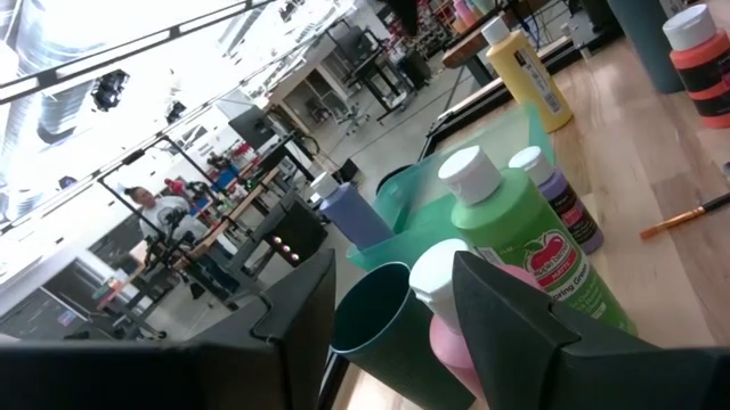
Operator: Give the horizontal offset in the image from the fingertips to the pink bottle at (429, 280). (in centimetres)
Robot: Right by 1.2cm
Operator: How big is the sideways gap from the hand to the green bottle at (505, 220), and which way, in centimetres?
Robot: Right by 5.9cm
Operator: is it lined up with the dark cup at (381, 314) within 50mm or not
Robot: No
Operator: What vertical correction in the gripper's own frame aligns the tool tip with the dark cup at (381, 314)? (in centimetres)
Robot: Down by 13.3cm
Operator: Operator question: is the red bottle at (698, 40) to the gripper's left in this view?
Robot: No
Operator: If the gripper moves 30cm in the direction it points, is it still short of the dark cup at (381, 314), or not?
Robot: No
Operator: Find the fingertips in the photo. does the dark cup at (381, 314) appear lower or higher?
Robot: Lower
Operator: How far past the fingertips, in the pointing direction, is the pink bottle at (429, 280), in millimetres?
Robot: 17mm
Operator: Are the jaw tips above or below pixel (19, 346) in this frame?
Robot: Above
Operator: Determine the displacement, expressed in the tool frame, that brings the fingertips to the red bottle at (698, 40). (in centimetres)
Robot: Right by 24.2cm, then up by 8.1cm, then forward by 21.2cm
